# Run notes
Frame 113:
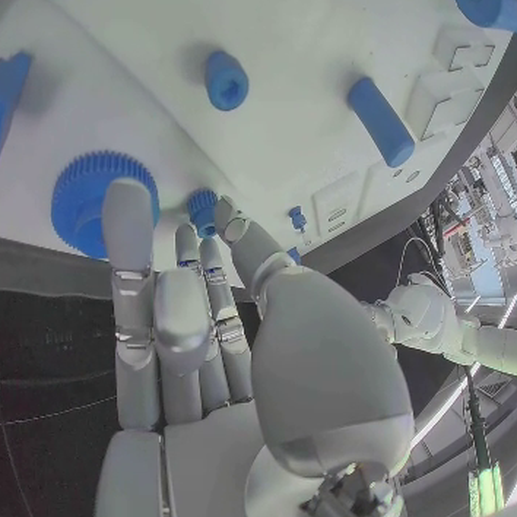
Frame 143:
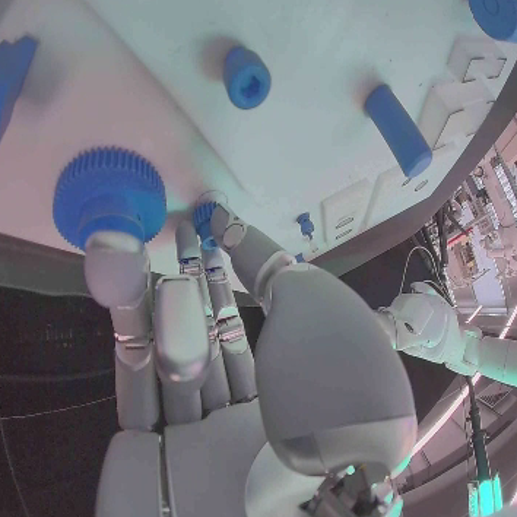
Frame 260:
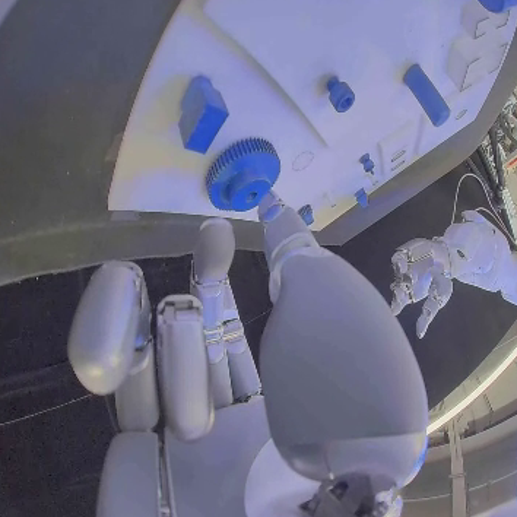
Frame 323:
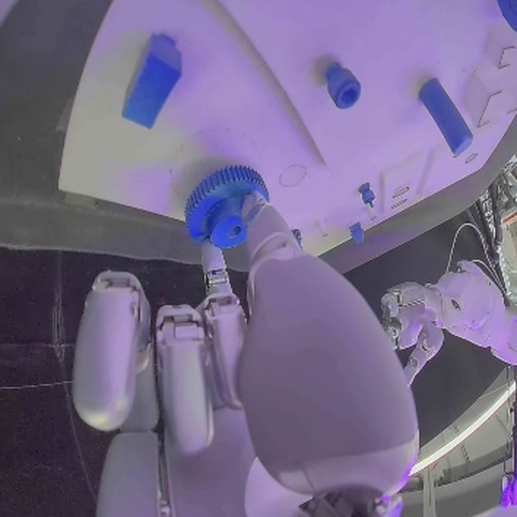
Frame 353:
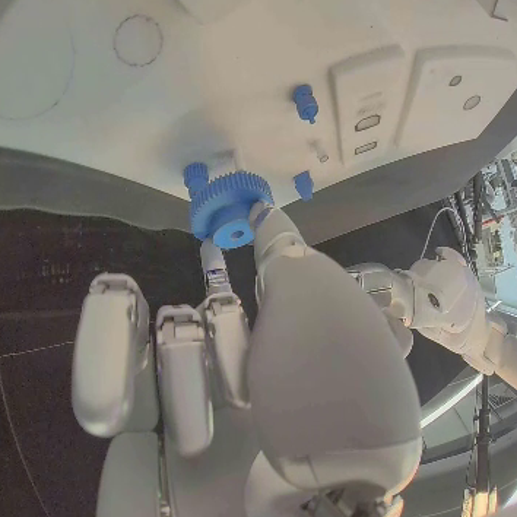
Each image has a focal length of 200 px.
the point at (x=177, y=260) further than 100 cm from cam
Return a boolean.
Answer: False
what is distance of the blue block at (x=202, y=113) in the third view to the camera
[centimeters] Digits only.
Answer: 7.1
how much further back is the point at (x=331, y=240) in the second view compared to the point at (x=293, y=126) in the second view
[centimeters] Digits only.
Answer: 18.4
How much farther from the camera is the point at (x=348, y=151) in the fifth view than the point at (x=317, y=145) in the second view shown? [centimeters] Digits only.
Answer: 8.0
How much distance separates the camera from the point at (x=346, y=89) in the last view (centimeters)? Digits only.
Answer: 11.0
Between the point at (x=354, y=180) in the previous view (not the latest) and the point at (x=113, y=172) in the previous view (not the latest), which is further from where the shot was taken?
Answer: point at (x=354, y=180) in the previous view (not the latest)
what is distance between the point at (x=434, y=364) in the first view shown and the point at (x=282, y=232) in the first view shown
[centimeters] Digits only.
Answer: 169.9
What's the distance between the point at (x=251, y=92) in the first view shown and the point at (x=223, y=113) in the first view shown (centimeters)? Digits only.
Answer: 1.3
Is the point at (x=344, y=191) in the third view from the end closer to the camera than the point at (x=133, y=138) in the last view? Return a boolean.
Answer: False
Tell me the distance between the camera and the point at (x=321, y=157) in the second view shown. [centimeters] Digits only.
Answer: 10.9
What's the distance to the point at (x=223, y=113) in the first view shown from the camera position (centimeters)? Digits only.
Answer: 7.3
